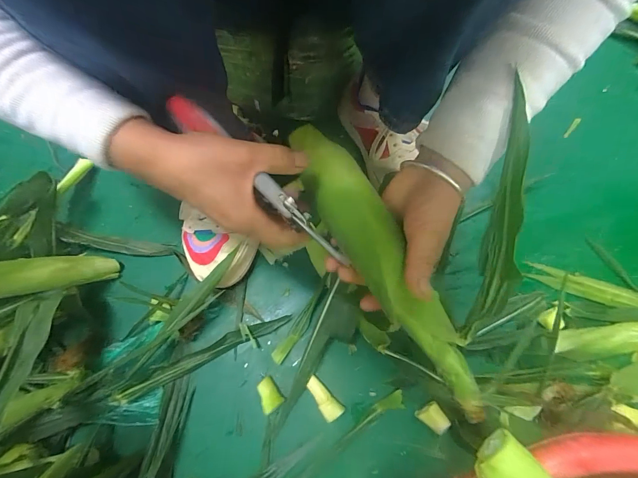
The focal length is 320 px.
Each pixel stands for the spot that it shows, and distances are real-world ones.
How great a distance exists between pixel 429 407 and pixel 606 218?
1.299ft

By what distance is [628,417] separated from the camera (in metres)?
0.38

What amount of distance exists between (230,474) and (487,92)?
47.7cm

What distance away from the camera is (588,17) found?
0.23m

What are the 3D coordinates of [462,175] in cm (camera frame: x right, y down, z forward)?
(11.9, -5.3, 26.3)

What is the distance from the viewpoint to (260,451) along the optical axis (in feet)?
1.25

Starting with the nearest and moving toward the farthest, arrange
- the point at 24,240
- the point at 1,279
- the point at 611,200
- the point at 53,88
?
the point at 53,88
the point at 1,279
the point at 24,240
the point at 611,200

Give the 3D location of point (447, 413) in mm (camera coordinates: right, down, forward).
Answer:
(152, 207, 375)

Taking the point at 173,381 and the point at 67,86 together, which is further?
the point at 173,381

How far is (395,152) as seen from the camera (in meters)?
0.44

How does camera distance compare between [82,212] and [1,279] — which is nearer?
[1,279]

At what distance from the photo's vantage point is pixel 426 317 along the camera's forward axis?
9.48 inches

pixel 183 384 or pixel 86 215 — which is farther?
pixel 86 215

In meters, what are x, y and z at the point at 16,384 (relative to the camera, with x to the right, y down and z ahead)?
(-0.301, 0.145, 0.314)

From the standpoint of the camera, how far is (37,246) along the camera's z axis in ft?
1.34

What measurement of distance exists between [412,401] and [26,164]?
0.70m

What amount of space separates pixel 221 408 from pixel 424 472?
25.7 centimetres

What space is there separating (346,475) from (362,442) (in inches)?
1.55

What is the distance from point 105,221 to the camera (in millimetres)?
501

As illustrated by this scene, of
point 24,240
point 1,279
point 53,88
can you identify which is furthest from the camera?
point 24,240

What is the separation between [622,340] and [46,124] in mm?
638

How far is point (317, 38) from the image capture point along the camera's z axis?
40.5 centimetres

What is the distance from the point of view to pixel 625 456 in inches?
8.00
